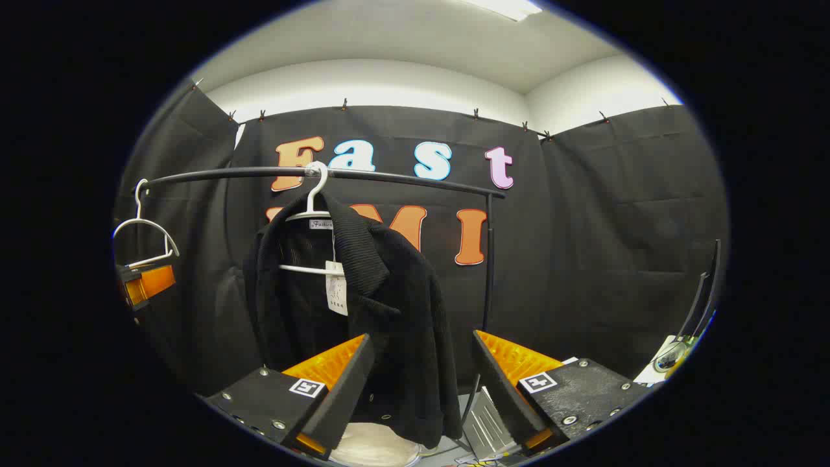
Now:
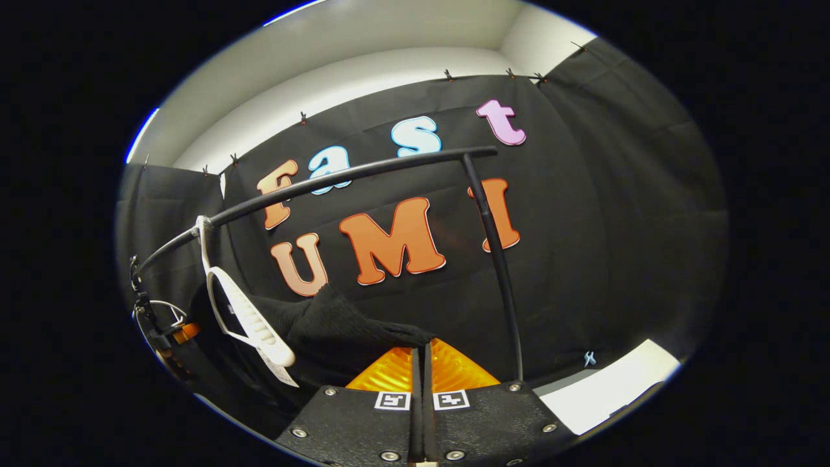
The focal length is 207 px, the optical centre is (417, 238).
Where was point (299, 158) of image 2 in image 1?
[328, 139]
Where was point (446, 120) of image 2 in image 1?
[460, 152]
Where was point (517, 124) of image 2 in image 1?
[511, 172]
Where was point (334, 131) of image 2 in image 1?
[368, 128]
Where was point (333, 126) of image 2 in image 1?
[369, 123]
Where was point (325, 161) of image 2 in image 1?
[352, 150]
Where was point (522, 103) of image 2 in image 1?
[522, 155]
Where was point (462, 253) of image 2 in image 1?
[437, 259]
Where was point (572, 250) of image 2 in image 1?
[520, 277]
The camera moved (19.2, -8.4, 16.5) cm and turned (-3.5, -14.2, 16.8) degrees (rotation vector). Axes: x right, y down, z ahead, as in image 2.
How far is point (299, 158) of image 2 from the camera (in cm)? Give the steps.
Same point in image 1: (328, 139)
Lens distortion: too large to triangulate
Estimated depth ≈ 88.0 cm
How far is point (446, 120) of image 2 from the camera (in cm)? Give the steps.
Same point in image 1: (460, 152)
Lens distortion: too large to triangulate
Estimated depth ≈ 85.2 cm
